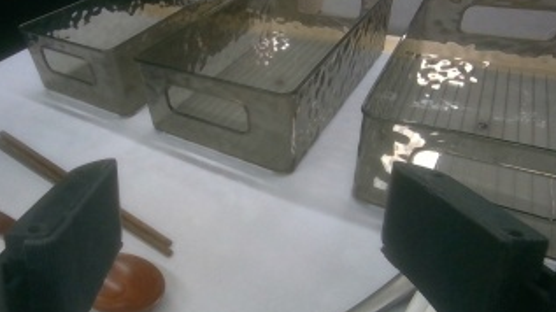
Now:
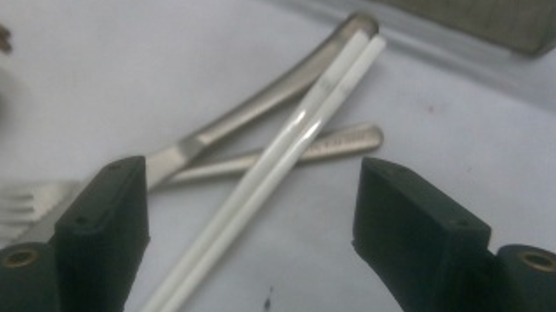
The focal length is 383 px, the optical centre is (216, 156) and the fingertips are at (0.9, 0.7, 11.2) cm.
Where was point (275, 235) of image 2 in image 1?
out of view
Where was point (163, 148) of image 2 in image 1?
out of view
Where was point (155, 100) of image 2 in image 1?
[285, 298]
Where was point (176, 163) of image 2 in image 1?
out of view
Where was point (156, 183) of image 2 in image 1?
out of view
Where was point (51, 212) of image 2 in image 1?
out of view
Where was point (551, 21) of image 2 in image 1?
out of view
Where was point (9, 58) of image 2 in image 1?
[170, 260]
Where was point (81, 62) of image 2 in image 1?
[225, 265]
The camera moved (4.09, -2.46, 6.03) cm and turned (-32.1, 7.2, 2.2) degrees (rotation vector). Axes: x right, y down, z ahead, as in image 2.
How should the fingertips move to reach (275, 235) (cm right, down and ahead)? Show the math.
In image 1: out of view, so can't triangulate
Depth ≈ 16.2 cm
Right of the camera = (x - centre x) × depth / focal length = (275 - 216) × 16.2 / 383 = 2.5 cm
Down from the camera = (y - centre y) × depth / focal length = (235 - 156) × 16.2 / 383 = 3.3 cm
From the fingertips = (right, down, depth) - fingertips = (2.5, 3.3, 16.2) - (0.9, 0.7, 11.2) = (1.6, 2.6, 5.0) cm
If I closed now, would that point be between the fingertips? no
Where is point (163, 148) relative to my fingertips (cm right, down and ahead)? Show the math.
In image 1: out of view, so can't triangulate
Depth ≈ 17.5 cm
Right of the camera = (x - centre x) × depth / focal length = (163 - 216) × 17.5 / 383 = -2.4 cm
Down from the camera = (y - centre y) × depth / focal length = (148 - 156) × 17.5 / 383 = -0.4 cm
From the fingertips = (right, down, depth) - fingertips = (-2.4, -0.4, 17.5) - (0.9, 0.7, 11.2) = (-3.3, -1.1, 6.3) cm
If I closed now, would that point be between the fingertips? no
